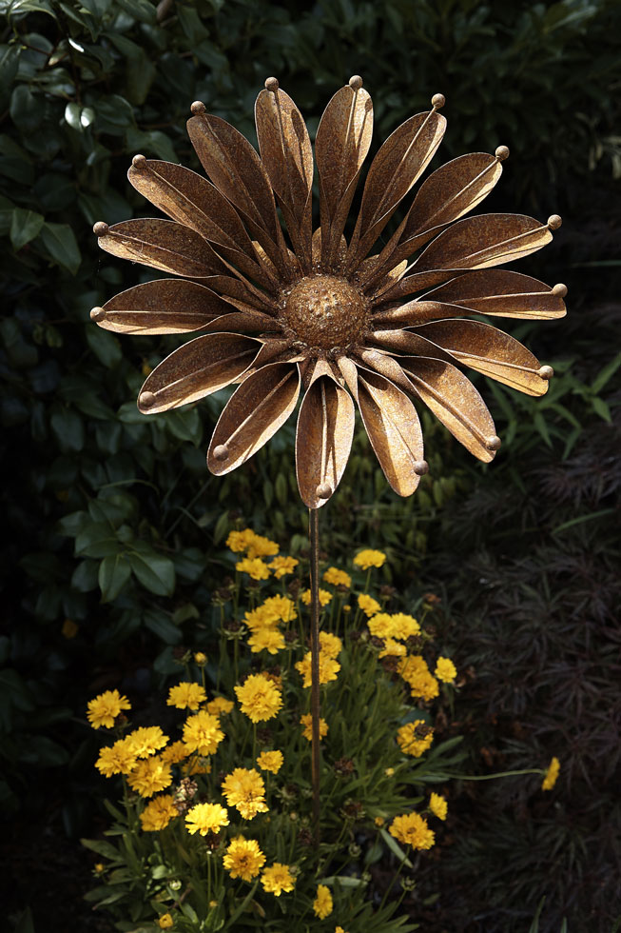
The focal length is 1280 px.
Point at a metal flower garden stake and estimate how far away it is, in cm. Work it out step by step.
Pixel: (331, 292)
Endpoints: (131, 167), (542, 389)
Size in pixels = √((542 - 131)² + (389 - 167)²) = 467 px
Actual size ≈ 30.7 cm
Distance = focal length × actual size / size in pixels = 1280 × 30.7 / 467 = 84.1 cm
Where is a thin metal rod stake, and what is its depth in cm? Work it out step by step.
Pixel: (314, 663)
Endpoints: (314, 508), (317, 843)
Size in pixels = √((317 - 314)² + (843 - 508)²) = 335 px
Actual size ≈ 23.7 cm
Distance = focal length × actual size / size in pixels = 1280 × 23.7 / 335 = 90.6 cm
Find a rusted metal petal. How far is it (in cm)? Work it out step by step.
Pixel: (341, 158)
Endpoints: (324, 261), (357, 76)
Size in pixels = √((357 - 324)² + (261 - 76)²) = 188 px
Actual size ≈ 12.7 cm
Distance = focal length × actual size / size in pixels = 1280 × 12.7 / 188 = 86.5 cm
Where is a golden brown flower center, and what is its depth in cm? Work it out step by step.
Pixel: (325, 311)
Endpoints: (282, 298), (366, 325)
Size in pixels = √((366 - 282)² + (325 - 298)²) = 88 px
Actual size ≈ 5.8 cm
Distance = focal length × actual size / size in pixels = 1280 × 5.8 / 88 = 84.4 cm
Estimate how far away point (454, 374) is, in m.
0.806
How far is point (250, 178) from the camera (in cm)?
85.7
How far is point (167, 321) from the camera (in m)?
0.822
